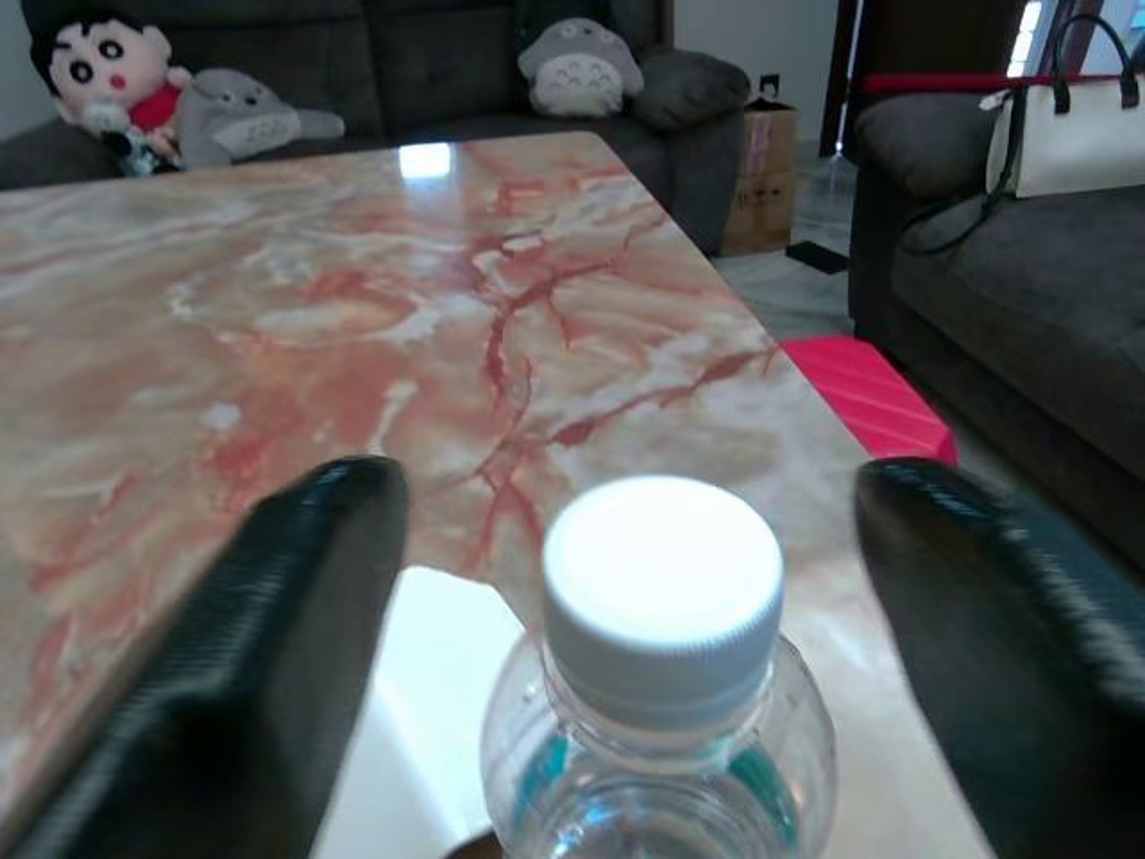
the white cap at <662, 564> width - 1.0 inches.
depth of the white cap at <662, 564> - 3.1 inches.
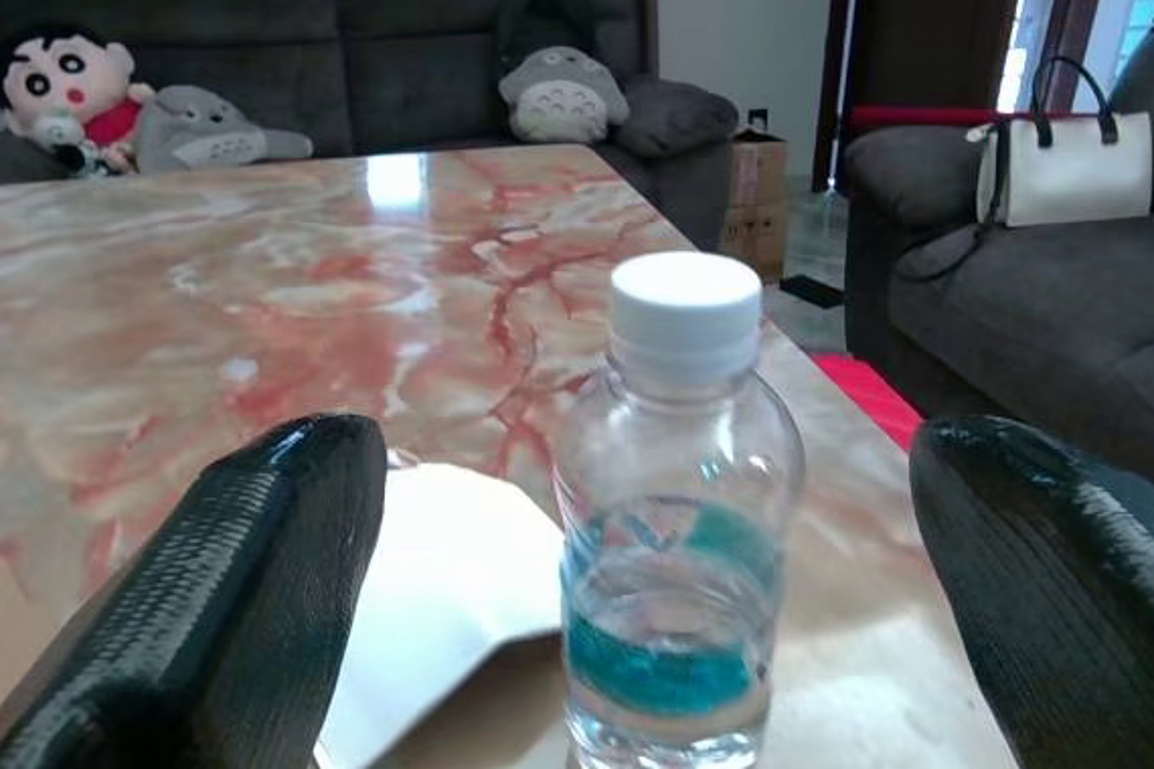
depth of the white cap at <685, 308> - 5.5 inches.
